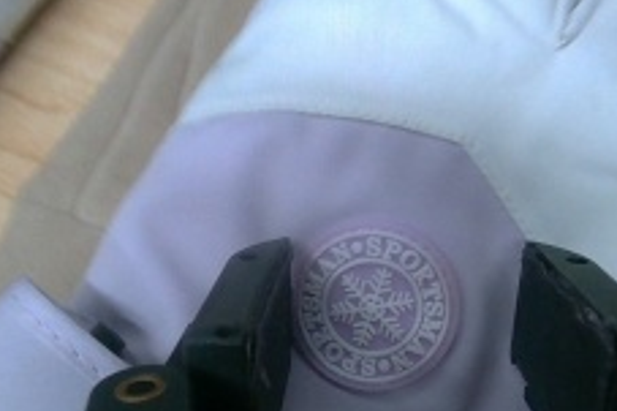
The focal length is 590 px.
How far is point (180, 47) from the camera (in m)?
0.17
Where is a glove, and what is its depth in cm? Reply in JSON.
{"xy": [468, 96], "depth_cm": 10.4}
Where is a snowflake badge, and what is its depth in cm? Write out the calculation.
Pixel: (379, 311)
Opposite edges: (377, 229), (377, 387)
Size in pixels = 387 − 229 = 158 px
Physical size ≈ 2.5 cm
Depth = focal length × physical size ÷ size in pixels = 590 × 2.5 ÷ 158 = 9.3 cm
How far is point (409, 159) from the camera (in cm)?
9.8
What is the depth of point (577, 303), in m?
0.07
